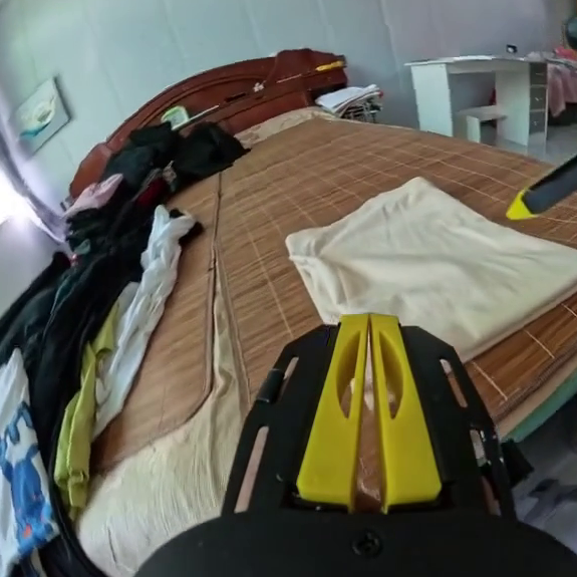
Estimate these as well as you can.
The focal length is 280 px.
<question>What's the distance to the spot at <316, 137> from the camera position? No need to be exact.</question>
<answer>The spot at <316, 137> sits about 1695 millimetres away.</answer>
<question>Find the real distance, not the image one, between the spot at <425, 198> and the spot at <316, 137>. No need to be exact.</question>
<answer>About 1320 millimetres apart.</answer>
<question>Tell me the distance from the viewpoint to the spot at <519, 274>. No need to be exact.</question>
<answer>Roughly 318 millimetres.</answer>
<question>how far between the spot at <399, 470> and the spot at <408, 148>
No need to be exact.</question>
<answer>Estimated: 1225 millimetres.</answer>
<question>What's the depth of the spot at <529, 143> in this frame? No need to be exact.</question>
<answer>Roughly 2429 millimetres from the viewpoint.</answer>
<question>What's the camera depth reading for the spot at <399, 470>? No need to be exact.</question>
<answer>56 millimetres or so.</answer>
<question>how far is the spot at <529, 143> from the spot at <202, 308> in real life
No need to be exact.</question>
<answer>Roughly 4009 millimetres in a straight line.</answer>
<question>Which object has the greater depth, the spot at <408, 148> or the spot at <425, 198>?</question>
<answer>The spot at <408, 148>, it's more distant.</answer>
